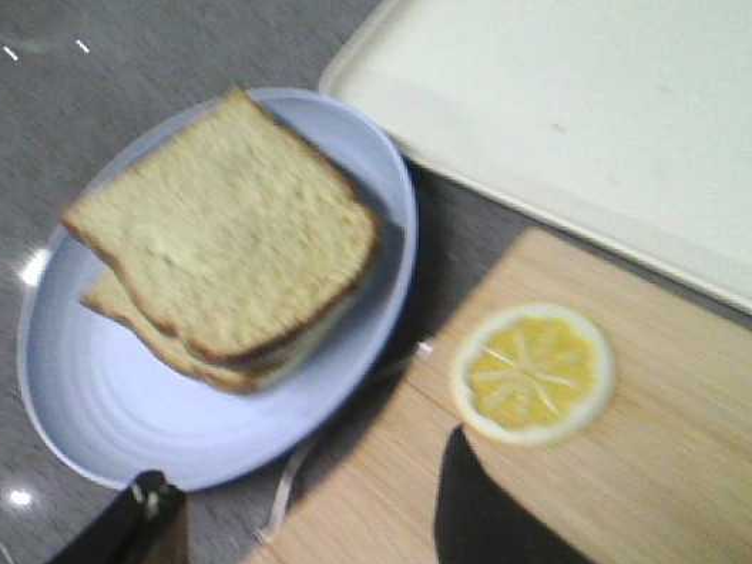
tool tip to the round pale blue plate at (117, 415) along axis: 223 millimetres
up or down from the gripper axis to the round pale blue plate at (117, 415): down
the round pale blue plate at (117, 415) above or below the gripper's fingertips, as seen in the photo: above
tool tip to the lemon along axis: 146 millimetres
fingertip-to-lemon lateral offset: 87 millimetres to the right
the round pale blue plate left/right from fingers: 94 millimetres to the left
